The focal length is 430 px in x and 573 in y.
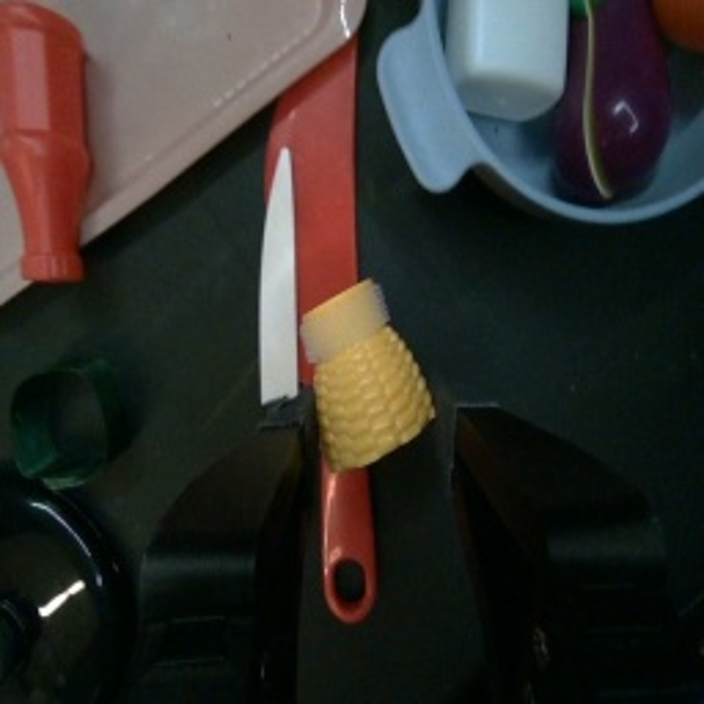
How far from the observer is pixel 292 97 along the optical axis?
18.3 centimetres

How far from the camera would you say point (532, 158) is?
0.590 feet

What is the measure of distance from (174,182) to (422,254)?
0.11 meters

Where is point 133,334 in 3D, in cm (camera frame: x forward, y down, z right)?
(19.8, -0.5, -10.2)

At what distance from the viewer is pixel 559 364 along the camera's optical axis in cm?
19.5

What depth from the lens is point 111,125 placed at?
18.7cm

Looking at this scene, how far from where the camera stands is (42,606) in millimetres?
199

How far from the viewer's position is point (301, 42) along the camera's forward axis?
0.589 ft

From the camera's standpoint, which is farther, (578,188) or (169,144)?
(169,144)

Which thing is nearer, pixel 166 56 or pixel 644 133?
pixel 644 133

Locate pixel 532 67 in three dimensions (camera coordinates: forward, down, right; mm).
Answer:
(147, -72, 61)

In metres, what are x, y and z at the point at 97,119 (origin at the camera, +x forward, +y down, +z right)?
(0.187, -0.075, -0.112)

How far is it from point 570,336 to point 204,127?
174 millimetres

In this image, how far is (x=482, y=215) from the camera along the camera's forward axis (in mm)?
190

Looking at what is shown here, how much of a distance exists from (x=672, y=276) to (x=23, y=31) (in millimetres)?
272

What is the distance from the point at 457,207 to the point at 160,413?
153mm

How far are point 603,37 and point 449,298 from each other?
9.0cm

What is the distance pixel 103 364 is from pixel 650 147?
0.759ft

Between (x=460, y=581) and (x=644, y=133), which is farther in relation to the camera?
(x=460, y=581)

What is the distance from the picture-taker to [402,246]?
0.629ft

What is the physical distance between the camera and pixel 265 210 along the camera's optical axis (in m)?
0.19
